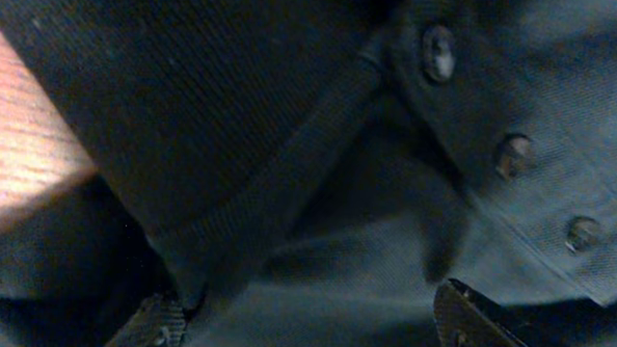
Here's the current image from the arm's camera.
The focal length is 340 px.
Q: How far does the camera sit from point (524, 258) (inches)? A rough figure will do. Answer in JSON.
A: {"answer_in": 4}
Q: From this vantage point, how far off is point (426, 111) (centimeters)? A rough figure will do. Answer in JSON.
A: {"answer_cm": 9}
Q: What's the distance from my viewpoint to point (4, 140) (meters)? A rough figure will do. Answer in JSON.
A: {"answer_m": 0.08}
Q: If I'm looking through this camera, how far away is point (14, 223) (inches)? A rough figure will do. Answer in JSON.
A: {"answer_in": 3}
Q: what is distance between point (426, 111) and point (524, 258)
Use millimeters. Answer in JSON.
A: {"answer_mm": 67}
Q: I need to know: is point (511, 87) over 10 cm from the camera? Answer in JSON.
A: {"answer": false}
